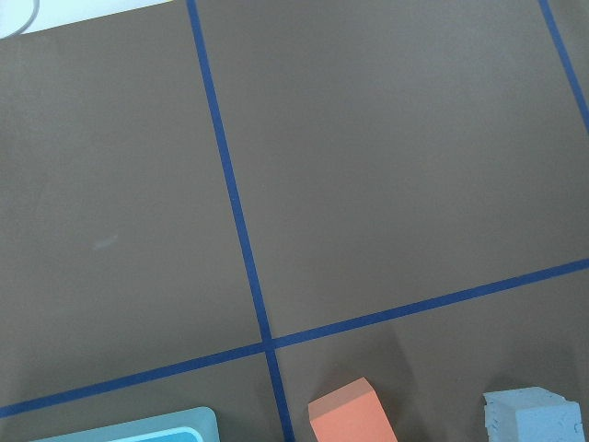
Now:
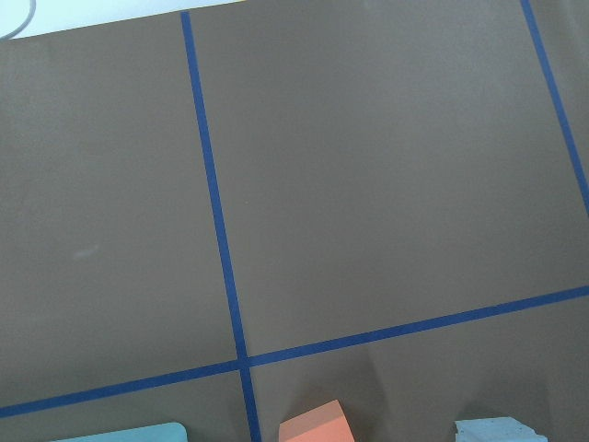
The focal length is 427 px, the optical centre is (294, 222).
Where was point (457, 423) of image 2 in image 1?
[486, 395]
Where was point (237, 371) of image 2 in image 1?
[263, 353]
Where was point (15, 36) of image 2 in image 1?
[23, 32]
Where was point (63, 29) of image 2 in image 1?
[70, 22]
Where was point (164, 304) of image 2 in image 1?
[186, 290]
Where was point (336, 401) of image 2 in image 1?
[363, 379]
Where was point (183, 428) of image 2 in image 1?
[212, 412]
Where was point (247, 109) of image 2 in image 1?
[258, 92]
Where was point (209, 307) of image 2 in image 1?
[231, 291]
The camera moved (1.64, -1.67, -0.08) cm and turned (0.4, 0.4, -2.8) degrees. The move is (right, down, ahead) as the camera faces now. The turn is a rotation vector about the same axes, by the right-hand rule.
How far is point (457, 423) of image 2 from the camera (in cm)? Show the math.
In image 1: (486, 395)
Lens distortion: small
With the camera's turn undone = (486, 395) rotated by (-0.4, -0.4, 2.8) degrees = (474, 407)
Shift in x = 474 − 457 = 17 px
Pixels from centre = 474 − 294 = 180 px
Depth = (focal length × move right − pixels from centre × move ahead) / shift = (427 × 1.64 − 180 × (-0.08)) / 17 = (700.28 − (-14.4)) / 17 = 714.68 / 17 = 42.0 cm
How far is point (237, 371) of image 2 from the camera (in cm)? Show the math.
In image 1: (263, 353)
Lens distortion: small
With the camera's turn undone = (263, 353) rotated by (-0.4, -0.4, 2.8) degrees = (253, 355)
Shift in x = 253 − 237 = 16 px
Pixels from centre = 253 − 294 = -41 px
Depth = (focal length × move right − pixels from centre × move ahead) / shift = (427 × 1.64 − (-41) × (-0.08)) / 16 = (700.28 − 3.28) / 16 = 697 / 16 = 43.6 cm
